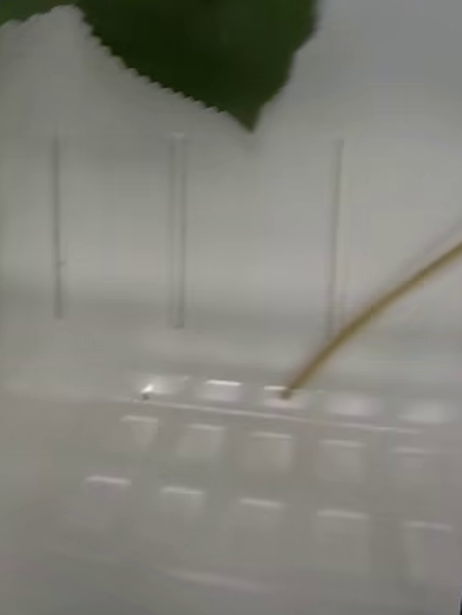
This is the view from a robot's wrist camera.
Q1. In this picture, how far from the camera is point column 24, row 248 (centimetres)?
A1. Looking through the camera, point column 24, row 248 is about 26.7 cm away.

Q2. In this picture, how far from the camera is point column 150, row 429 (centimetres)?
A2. Looking through the camera, point column 150, row 429 is about 25.2 cm away.

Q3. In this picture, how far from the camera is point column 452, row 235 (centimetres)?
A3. Looking through the camera, point column 452, row 235 is about 23.9 cm away.

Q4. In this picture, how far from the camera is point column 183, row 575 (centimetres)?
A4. Looking through the camera, point column 183, row 575 is about 18.5 cm away.

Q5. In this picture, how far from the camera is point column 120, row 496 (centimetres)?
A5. Looking through the camera, point column 120, row 496 is about 21.4 cm away.

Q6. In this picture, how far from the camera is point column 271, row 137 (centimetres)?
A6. Looking through the camera, point column 271, row 137 is about 24.0 cm away.

